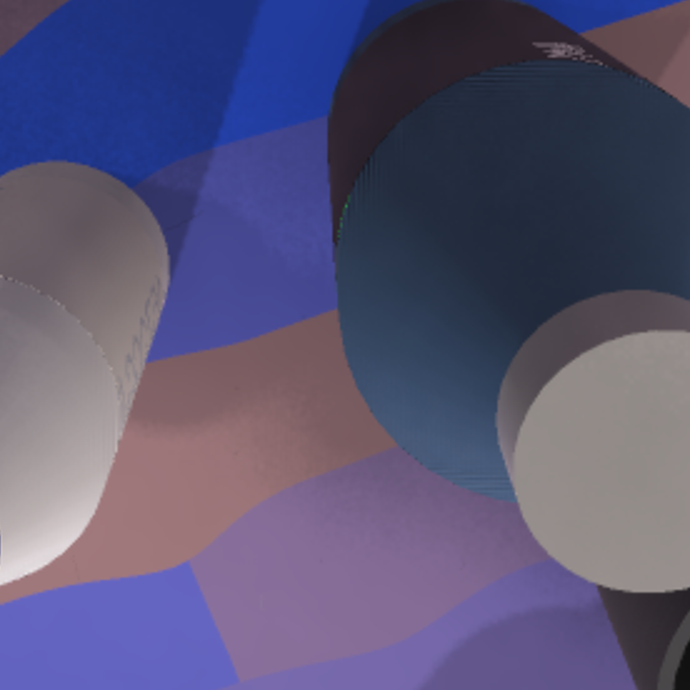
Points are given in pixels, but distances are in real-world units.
Prompt: How far is pixel 38,248 to pixel 58,116?
Response: Going straight from pixel 38,248 to pixel 58,116 covers 2.7 inches.

Prompt: How far is pixel 151,473 to pixel 141,173?
Response: Going straight from pixel 151,473 to pixel 141,173 covers 3.0 inches.

Prompt: what is distance of pixel 151,473 to the camera
Response: The camera is separated from pixel 151,473 by 13.2 inches.

Prompt: How far does the camera sit from pixel 58,116?
Response: The depth of pixel 58,116 is 11.9 inches.

Prompt: Find the depth of pixel 38,248.
Response: From the viewpoint of this photo, pixel 38,248 is 9.6 inches away.

Prompt: Give me the depth of pixel 141,173.
Response: From the lens, pixel 141,173 is about 12.1 inches away.

